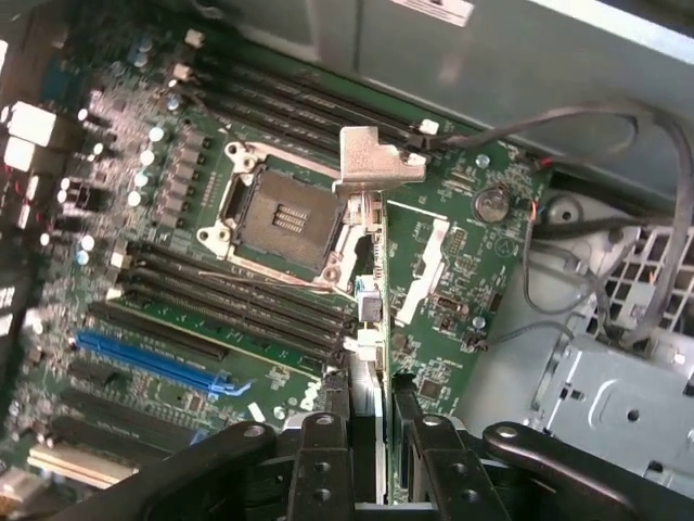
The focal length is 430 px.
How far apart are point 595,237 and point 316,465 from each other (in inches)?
10.81

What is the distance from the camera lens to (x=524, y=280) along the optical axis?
0.828 feet

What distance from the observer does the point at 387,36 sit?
19.1 cm

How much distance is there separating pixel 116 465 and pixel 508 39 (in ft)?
1.072

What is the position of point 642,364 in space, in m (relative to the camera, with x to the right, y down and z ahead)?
(0.135, 0.045, 0.193)

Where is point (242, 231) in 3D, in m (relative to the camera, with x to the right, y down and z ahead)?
(-0.064, -0.021, 0.264)

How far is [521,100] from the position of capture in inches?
8.00

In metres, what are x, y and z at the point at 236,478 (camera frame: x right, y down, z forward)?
(-0.024, 0.046, 0.093)

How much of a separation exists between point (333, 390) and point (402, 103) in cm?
18.7

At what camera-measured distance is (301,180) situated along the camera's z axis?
0.860 feet

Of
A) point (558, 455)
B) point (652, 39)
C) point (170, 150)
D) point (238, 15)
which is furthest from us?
point (170, 150)

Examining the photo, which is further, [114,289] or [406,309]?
[114,289]

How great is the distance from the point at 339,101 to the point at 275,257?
102 mm

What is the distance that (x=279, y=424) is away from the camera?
280mm

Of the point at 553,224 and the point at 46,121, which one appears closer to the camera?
the point at 46,121

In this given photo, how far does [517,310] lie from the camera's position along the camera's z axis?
0.925 ft

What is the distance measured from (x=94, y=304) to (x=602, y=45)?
289 millimetres

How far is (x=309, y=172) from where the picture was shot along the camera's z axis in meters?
0.263

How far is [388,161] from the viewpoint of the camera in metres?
0.125

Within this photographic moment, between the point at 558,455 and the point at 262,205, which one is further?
the point at 262,205

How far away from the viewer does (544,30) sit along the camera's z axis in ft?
0.465

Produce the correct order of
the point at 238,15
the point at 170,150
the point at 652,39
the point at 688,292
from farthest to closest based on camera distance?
the point at 170,150, the point at 238,15, the point at 688,292, the point at 652,39

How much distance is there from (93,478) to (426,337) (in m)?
0.231
